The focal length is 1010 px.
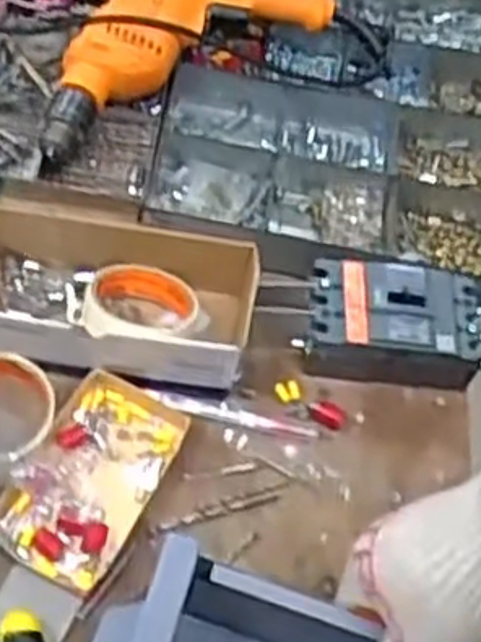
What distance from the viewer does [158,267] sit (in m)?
0.798

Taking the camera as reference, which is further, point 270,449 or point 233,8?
point 233,8

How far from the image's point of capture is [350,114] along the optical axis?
94.5 centimetres

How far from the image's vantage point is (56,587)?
2.253 ft

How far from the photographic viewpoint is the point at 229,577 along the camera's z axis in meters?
0.619

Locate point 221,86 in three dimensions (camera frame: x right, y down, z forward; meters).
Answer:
(-0.018, -0.224, 0.946)

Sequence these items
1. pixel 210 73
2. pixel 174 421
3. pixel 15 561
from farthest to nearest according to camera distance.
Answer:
pixel 210 73 > pixel 174 421 > pixel 15 561

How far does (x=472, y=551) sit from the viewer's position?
543 mm

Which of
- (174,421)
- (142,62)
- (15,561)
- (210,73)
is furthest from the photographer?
(210,73)

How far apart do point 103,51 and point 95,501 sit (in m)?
0.374

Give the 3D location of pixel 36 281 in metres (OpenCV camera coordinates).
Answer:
(-0.167, -0.032, 0.813)

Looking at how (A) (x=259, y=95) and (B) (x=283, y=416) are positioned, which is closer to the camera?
(B) (x=283, y=416)

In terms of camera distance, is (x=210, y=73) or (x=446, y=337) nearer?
(x=446, y=337)

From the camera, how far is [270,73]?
93.2cm

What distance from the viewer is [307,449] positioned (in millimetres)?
781

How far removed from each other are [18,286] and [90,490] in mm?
185

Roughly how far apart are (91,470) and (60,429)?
3.9cm

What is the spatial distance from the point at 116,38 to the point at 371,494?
424mm

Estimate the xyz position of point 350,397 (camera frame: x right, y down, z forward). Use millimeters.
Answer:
(83, 57, 803)

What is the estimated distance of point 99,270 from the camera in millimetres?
802

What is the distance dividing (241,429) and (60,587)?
0.581ft

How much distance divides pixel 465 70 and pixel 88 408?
513 millimetres

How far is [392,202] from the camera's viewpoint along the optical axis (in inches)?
34.79
